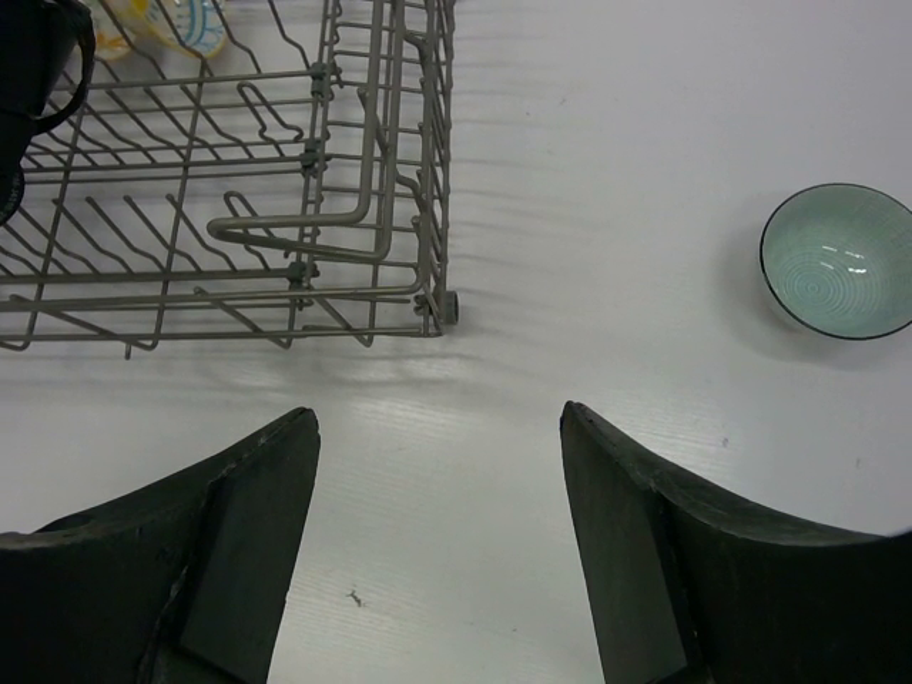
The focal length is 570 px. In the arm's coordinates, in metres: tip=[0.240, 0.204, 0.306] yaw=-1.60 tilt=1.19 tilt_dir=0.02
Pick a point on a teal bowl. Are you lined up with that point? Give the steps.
Teal bowl: at (837, 241)
Where the gripper would land if lowered vertically: (497, 489)
Offset right in the image ≈ 0.255 m
Offset up in the image ≈ 0.168 m
Image right, in the arm's axes = (cos(yaw), sin(yaw)) = (cos(-1.60), sin(-1.60)) = (-0.029, -1.000)
Image up, in the arm's axes = (-sin(yaw), cos(yaw)) = (1.000, -0.029)
Move = offset right × image right + offset up × image up = 0.255 × (-0.029, -1.000) + 0.168 × (1.000, -0.029) = (0.161, -0.260) m
Target = tip + move = (0.240, 0.204) + (0.161, -0.260) = (0.401, -0.056) m
Distance to move = √(0.161² + (-0.260)²) = 0.306 m
Lined up (within 0.02 m)? 0.306 ≥ 0.02, so no
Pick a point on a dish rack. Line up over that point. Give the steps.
Dish rack: at (251, 191)
Where the gripper would land if lowered vertically: (497, 489)
Offset right in the image ≈ -0.195 m
Offset up in the image ≈ 0.241 m
Image right, in the arm's axes = (cos(yaw), sin(yaw)) = (cos(-1.60), sin(-1.60)) = (-0.029, -1.000)
Image up, in the arm's axes = (-sin(yaw), cos(yaw)) = (1.000, -0.029)
Move = offset right × image right + offset up × image up = -0.195 × (-0.029, -1.000) + 0.241 × (1.000, -0.029) = (0.247, 0.188) m
Target = tip + move = (0.240, 0.204) + (0.247, 0.188) = (0.487, 0.392) m
Distance to move = √(0.247² + 0.188²) = 0.310 m
Lined up before moving (within 0.02 m)? 0.310 ≥ 0.02, so no
